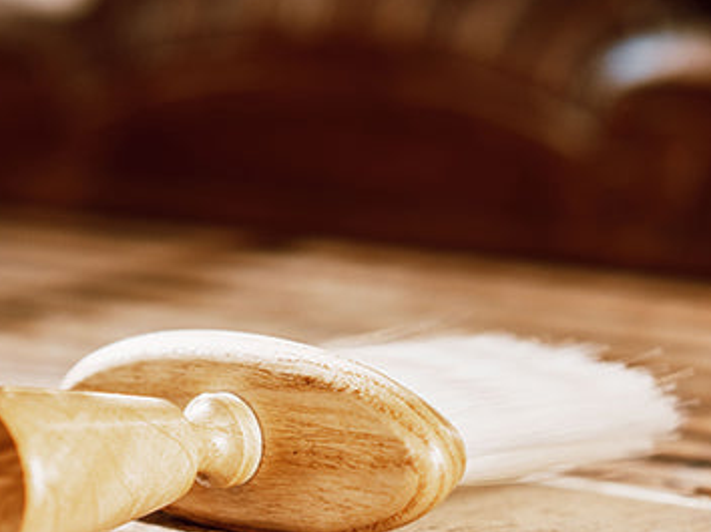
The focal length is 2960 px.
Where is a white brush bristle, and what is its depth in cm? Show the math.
Location: (531, 400)
Endpoints: (342, 348), (671, 428)
Span in the image = √((671 - 342)² + (428 - 348)²) = 339 px
True span ≈ 6.6 cm
Distance = focal length · true span / span in the image = 2960 · 6.6 / 339 = 57.6 cm
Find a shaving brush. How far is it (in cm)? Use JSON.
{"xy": [266, 440], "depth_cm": 52.4}
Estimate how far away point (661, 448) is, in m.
0.597
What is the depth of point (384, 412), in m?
0.512
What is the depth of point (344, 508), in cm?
51.6
